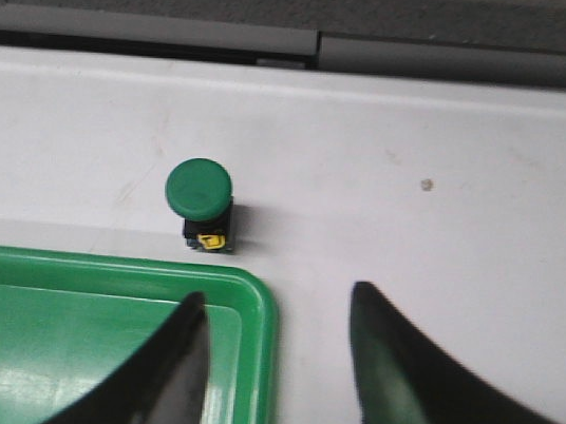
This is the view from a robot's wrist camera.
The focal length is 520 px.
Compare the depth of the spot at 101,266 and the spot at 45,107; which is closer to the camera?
spot at 101,266
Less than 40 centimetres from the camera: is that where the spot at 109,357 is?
yep
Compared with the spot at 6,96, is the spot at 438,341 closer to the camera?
yep
